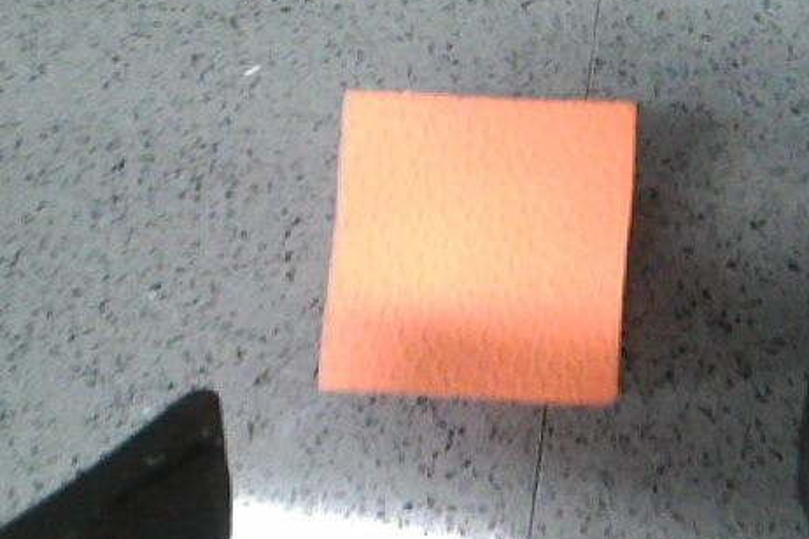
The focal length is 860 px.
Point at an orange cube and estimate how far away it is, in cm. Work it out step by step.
Pixel: (487, 205)
Edge pixels: (469, 397), (485, 96)
Size in pixels = sqrt((485 - 469)**2 + (397 - 96)**2) = 301 px
Real size ~ 6.0 cm
Distance = focal length * real size / size in pixels = 860 * 6.0 / 301 = 17.1 cm
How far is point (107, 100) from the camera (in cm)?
24.6
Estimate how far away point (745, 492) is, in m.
0.216
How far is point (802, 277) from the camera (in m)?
0.225
